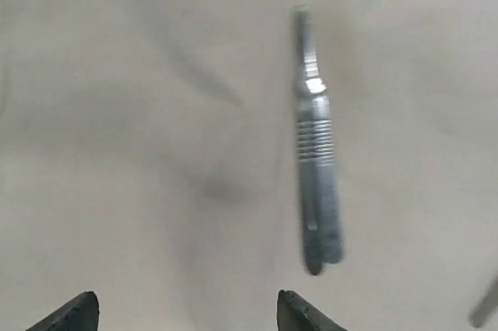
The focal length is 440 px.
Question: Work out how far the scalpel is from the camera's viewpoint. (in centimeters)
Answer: 21.1 cm.

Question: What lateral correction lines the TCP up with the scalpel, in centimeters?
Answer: 6.0 cm right.

